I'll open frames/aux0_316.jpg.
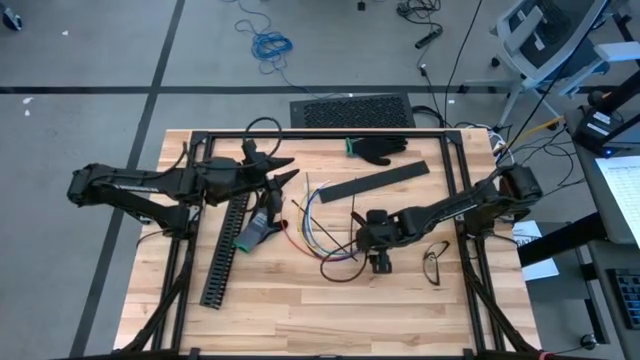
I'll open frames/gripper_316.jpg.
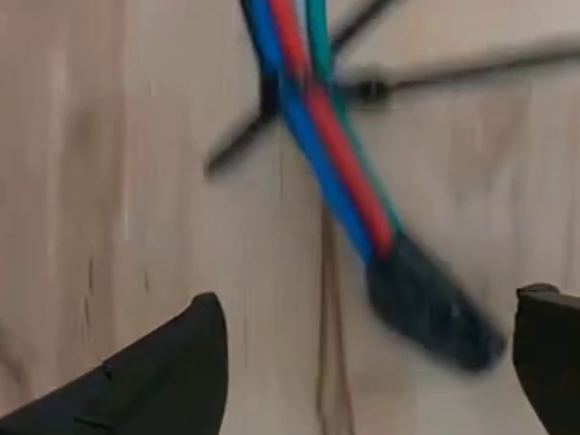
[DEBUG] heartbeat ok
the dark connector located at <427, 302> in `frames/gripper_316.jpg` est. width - 19 millimeters.
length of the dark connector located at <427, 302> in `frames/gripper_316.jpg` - 39 millimeters.
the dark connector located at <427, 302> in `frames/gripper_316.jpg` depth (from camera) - 135 millimeters.
